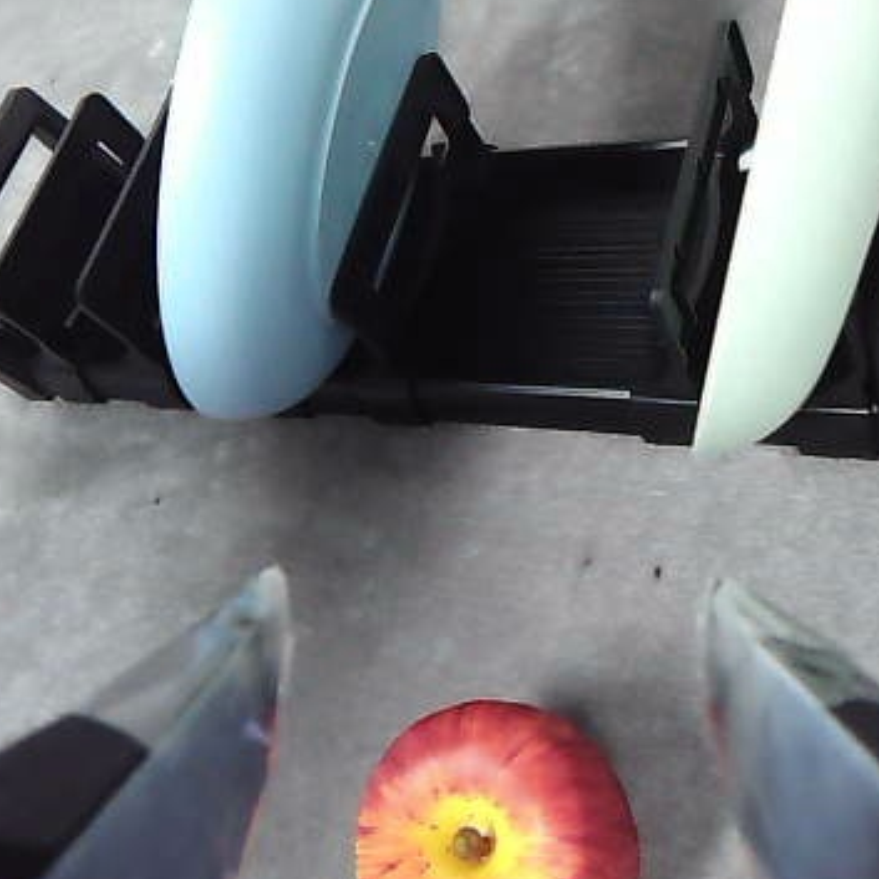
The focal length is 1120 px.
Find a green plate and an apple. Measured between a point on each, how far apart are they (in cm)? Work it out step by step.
Green plate: at (827, 125), depth: about 20.5 cm
Apple: at (501, 822), depth: about 27.3 cm
Gap in the image plane: about 16.4 cm
Depth gap = 27.3 - 20.5 = 6.8 cm
Straight-line distance = sqrt(gap in the image plane^2 + depth gap^2) = sqrt(16.4^2 + 6.8^2) = 17.8 cm
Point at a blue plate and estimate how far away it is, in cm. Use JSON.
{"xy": [295, 100], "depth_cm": 28.8}
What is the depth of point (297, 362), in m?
0.358
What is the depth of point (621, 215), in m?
0.423
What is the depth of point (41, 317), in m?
0.473
